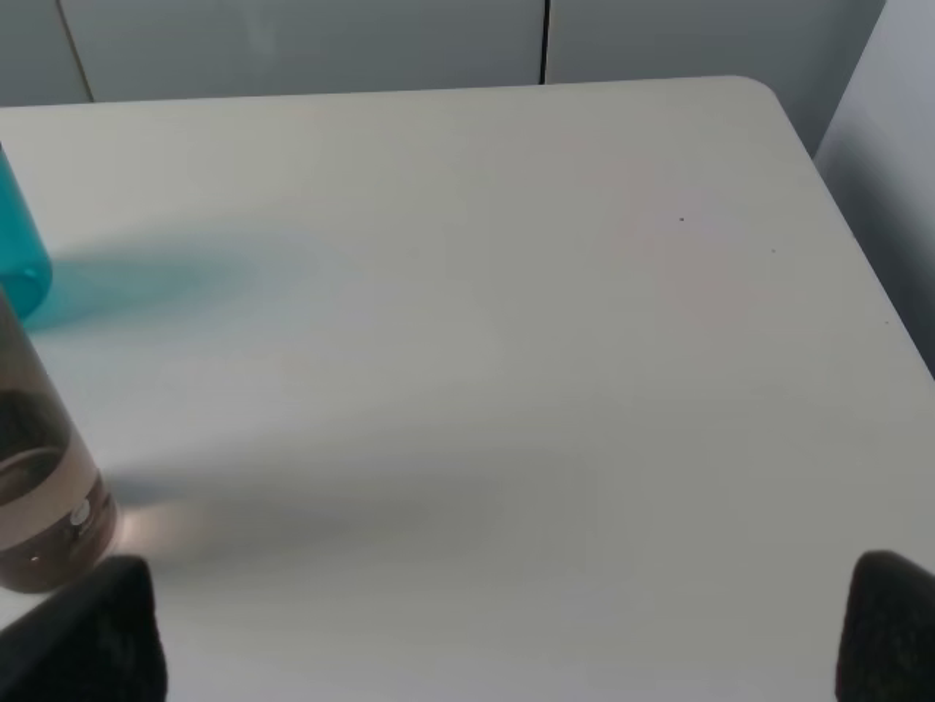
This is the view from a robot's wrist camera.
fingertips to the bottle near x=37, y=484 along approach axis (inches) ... 8
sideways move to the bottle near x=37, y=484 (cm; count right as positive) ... -16
